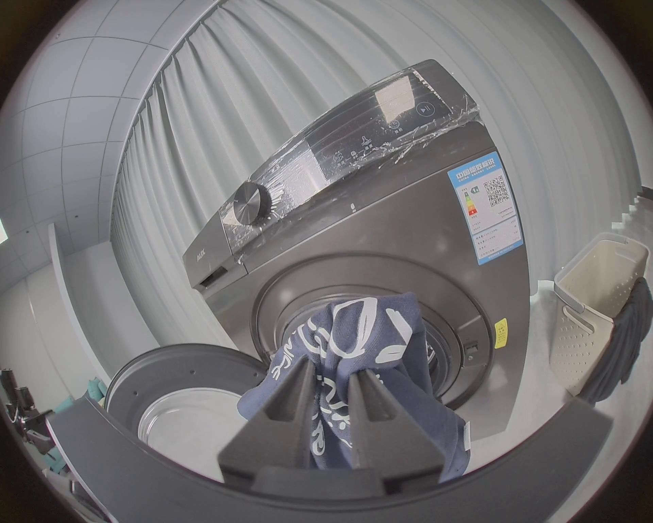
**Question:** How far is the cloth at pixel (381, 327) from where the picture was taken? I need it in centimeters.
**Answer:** 7.4

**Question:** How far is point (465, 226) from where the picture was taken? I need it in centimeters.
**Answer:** 16.0

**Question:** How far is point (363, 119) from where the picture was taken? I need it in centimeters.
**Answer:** 15.7

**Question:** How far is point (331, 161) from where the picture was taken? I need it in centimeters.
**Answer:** 18.0

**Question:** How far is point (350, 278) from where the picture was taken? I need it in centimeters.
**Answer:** 23.6

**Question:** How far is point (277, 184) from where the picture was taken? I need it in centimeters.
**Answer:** 21.4

